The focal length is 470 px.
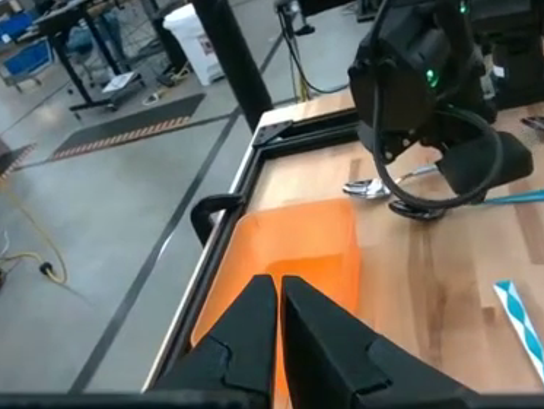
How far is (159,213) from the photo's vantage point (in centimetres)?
258.7

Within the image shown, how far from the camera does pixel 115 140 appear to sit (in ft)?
12.38

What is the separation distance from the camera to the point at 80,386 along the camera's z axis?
1.72 metres

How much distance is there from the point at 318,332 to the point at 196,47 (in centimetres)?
400.4

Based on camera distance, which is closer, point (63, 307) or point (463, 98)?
point (463, 98)

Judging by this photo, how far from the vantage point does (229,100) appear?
3599mm

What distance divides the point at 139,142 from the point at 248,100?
5.882 ft

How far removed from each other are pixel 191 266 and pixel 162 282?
148mm

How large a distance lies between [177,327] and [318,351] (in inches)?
17.44

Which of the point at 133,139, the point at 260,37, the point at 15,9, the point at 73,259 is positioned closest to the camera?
the point at 73,259

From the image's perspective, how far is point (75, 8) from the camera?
403.6 cm

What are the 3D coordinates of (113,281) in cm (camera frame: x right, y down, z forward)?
(-76.9, 36.9, 222.1)

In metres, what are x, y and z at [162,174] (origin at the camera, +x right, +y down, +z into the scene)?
(-0.700, -0.190, 2.973)

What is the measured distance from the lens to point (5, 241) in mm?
3001

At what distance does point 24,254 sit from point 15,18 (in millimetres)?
4330

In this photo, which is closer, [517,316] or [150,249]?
[517,316]

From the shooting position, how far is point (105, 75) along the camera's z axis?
500.1cm

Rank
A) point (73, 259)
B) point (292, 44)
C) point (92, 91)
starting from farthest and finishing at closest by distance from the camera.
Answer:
point (92, 91) > point (73, 259) > point (292, 44)

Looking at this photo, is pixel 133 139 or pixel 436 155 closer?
pixel 436 155

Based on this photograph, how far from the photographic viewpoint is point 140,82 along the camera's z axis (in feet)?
15.56

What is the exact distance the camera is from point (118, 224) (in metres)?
2.66

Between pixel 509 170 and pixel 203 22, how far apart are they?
170.5 centimetres

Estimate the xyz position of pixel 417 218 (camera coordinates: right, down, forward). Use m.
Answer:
(0.155, 0.015, 0.519)
